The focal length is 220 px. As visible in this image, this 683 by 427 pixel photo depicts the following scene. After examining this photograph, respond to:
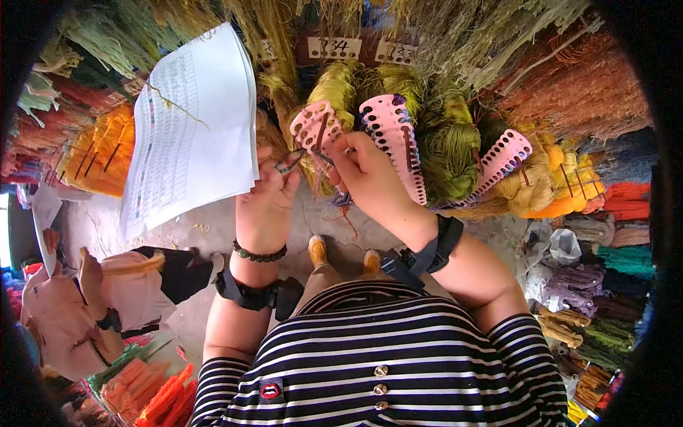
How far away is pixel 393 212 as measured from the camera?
247mm

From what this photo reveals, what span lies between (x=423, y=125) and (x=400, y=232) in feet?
0.616

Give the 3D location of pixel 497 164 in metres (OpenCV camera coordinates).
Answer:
(0.304, -0.095, 0.315)

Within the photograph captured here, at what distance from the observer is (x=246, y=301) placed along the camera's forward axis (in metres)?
0.254

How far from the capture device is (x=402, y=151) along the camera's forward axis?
314 millimetres

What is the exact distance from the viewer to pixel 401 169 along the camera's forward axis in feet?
1.174

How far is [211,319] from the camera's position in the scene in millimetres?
274

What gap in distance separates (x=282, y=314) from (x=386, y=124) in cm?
30.1

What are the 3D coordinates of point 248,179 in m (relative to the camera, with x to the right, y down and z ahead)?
(-0.076, -0.032, 0.183)

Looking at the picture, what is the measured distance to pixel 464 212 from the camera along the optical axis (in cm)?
57.3

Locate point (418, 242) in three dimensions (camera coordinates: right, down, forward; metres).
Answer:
(0.102, 0.032, 0.250)

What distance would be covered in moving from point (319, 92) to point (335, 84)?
2.4 cm

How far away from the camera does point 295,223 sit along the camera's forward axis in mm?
1278

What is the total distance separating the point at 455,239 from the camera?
0.235 m

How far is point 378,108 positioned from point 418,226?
150 millimetres

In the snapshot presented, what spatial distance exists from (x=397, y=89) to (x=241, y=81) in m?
0.225

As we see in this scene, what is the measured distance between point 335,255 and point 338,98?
1.129m

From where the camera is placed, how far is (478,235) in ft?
4.480
